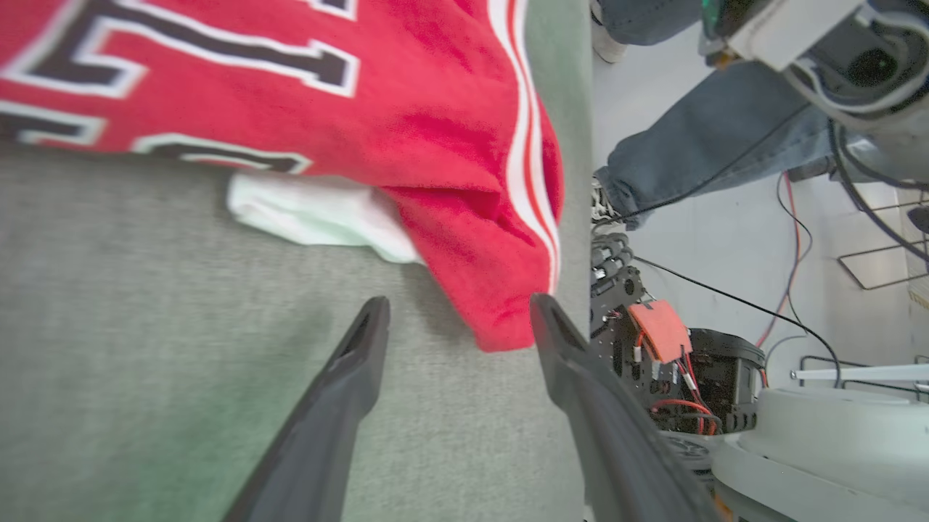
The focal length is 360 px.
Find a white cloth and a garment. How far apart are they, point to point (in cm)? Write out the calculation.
White cloth: at (310, 209), depth ≈ 11.7 cm
Garment: at (372, 91), depth ≈ 10.8 cm
Difference in the image plane ≈ 4.1 cm
Depth difference = 11.7 - 10.8 = 0.9 cm
Total distance = √(difference in the image plane² + depth difference²) = √(4.1² + 0.9²) = 4.2 cm
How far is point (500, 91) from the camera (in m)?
0.134
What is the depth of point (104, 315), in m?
0.095
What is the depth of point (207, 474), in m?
0.103
